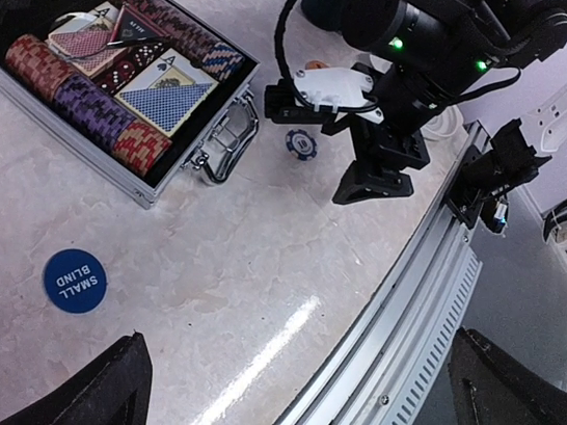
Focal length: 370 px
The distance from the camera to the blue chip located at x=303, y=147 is 412 millimeters.
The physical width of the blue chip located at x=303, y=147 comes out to 40 millimeters.
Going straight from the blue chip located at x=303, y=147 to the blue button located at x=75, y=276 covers 272 millimeters.
